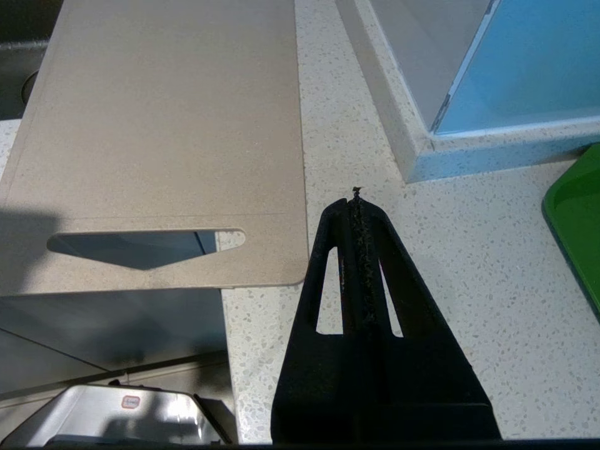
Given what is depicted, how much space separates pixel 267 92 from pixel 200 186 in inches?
4.93

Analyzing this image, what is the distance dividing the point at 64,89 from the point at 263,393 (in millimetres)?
347

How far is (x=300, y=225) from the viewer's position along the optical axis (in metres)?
0.335

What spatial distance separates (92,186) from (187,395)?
65.0 cm

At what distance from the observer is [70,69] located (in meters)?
0.415

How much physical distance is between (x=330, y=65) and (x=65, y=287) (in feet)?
1.072

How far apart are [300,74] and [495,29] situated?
21.6 cm

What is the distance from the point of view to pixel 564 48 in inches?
10.69

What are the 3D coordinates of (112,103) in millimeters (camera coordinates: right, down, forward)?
(-181, -117, 393)

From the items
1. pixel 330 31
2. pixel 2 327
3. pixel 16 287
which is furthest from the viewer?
pixel 2 327

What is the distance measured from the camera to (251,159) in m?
0.365

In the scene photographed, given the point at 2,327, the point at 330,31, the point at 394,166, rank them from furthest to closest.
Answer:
the point at 2,327 → the point at 330,31 → the point at 394,166

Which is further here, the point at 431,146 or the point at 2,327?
the point at 2,327

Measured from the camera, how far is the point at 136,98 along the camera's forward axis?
397 millimetres

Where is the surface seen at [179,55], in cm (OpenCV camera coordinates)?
(-12.7, -17.7, 42.6)

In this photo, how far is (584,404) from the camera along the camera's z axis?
27.7 cm

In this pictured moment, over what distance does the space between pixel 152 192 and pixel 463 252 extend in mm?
267

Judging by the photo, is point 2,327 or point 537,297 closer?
point 537,297

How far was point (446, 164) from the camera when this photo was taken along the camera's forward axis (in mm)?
348

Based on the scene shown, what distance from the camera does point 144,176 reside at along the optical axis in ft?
1.161

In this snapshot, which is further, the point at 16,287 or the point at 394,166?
the point at 394,166

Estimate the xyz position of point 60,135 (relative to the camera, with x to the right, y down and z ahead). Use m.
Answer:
(-0.219, -0.081, 0.374)

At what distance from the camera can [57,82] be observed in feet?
1.332
